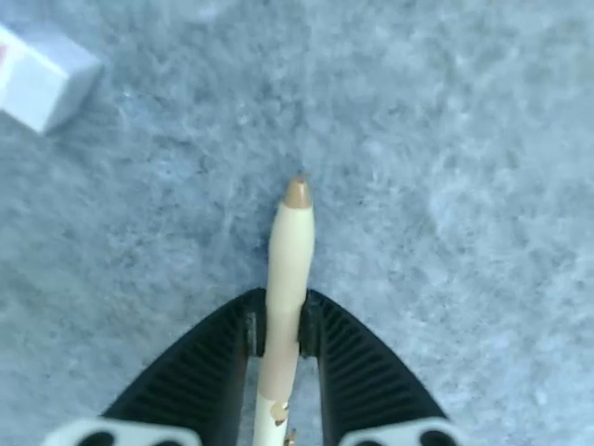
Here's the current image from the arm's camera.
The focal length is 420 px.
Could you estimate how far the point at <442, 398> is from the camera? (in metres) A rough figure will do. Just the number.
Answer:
0.15
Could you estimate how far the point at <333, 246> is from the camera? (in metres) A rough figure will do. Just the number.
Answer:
0.12
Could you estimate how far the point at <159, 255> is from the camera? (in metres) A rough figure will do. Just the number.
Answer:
0.12
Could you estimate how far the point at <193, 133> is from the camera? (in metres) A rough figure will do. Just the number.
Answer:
0.10
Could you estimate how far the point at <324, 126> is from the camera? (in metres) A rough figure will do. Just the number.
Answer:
0.10
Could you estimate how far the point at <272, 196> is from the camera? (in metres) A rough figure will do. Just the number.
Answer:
0.11
